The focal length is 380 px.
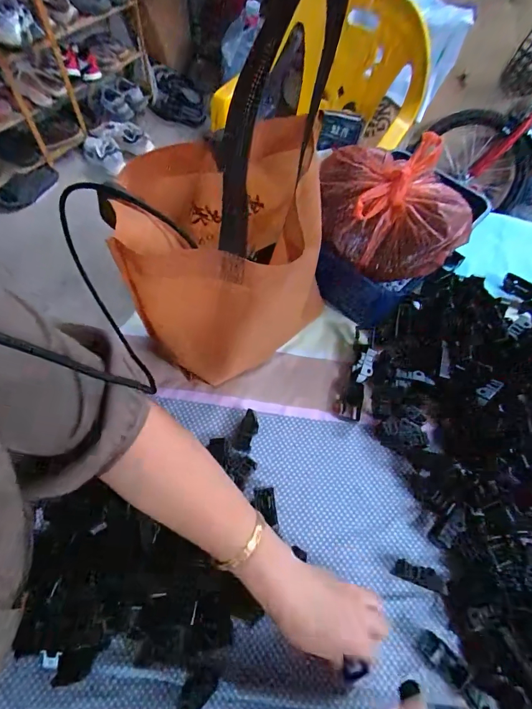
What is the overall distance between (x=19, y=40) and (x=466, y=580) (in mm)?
2215

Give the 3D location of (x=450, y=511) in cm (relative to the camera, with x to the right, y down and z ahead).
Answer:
(20.6, 17.6, 42.9)

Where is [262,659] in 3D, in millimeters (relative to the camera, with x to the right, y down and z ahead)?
(-3, 288, 362)

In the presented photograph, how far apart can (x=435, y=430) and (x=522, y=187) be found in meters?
2.007

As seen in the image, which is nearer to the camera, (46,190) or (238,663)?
(238,663)

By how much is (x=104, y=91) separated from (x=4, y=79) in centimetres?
70.1

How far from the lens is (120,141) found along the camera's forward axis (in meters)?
1.900

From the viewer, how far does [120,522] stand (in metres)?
0.377

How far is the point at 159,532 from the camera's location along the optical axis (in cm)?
38.1

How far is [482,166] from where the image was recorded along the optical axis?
70.97 inches

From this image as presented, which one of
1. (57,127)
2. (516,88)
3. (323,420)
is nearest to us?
(323,420)

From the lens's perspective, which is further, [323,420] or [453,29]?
[453,29]

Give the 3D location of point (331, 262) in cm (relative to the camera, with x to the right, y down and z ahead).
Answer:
(8.4, -11.8, 49.3)

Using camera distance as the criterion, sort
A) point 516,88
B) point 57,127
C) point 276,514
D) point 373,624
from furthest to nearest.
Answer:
point 57,127, point 516,88, point 276,514, point 373,624

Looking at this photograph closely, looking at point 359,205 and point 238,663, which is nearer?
point 238,663

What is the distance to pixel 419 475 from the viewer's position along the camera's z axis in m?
0.450

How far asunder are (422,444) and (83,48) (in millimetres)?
2415

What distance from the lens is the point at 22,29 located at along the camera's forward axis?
59.88 inches

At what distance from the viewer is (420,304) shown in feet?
1.754

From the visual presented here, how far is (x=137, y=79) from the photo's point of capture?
7.153ft

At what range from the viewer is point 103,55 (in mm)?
1879

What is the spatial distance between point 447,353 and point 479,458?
0.128m

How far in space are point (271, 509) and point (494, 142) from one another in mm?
1988
